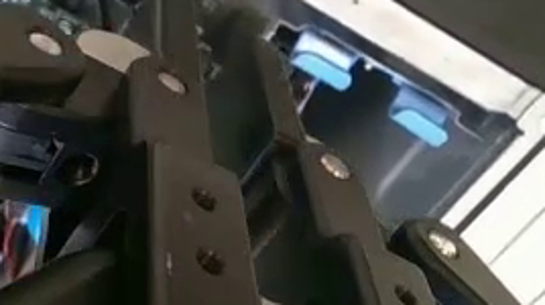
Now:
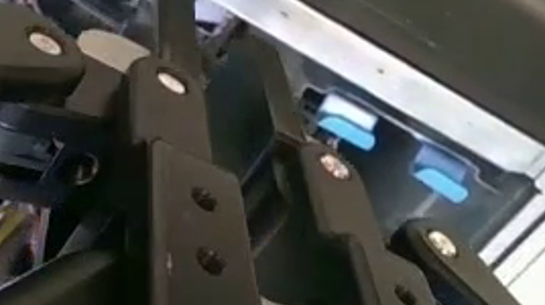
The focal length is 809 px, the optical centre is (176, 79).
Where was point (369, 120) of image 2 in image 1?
[345, 61]
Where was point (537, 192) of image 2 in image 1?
[520, 133]
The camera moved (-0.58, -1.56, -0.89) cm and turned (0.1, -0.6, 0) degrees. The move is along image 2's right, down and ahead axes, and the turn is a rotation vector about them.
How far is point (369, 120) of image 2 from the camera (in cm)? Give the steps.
Match in image 1: (345, 61)
Lens distortion: small
Without the rotation = (345, 61) rotated by (-0.1, 0.6, 0) degrees = (354, 62)
Shift in y = 62 - 120 = -58 px
Pixels from centre = 62 - 79 = -17 px
Depth = (focal length · move down - pixels from centre · move ahead) / shift = (809 · (-1.56) - (-17) · (-0.89)) / (-58) = (-1262.04 - 15.13) / (-58) = -1277.17 / (-58) = 22.0 cm
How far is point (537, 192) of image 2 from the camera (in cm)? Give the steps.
Match in image 1: (520, 133)
Lens distortion: small
Without the rotation = (520, 133) rotated by (-0.1, 0.6, 0) degrees = (530, 135)
Shift in y = 135 - 192 = -57 px
Pixels from centre = 135 - 79 = 56 px
Depth = (focal length · move down - pixels from centre · move ahead) / shift = (809 · (-1.56) - 56 · (-0.89)) / (-57) = (-1262.04 - (-49.84)) / (-57) = -1212.2 / (-57) = 21.3 cm
